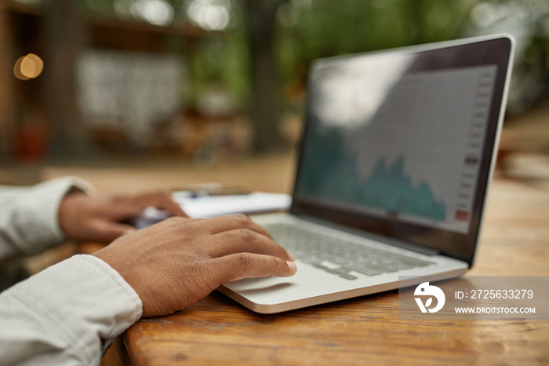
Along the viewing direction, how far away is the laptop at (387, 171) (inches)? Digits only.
25.1
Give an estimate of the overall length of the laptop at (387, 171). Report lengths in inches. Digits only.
12.6
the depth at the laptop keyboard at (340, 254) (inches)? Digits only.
22.5
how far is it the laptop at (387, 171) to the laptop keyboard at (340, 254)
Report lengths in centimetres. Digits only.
10.8
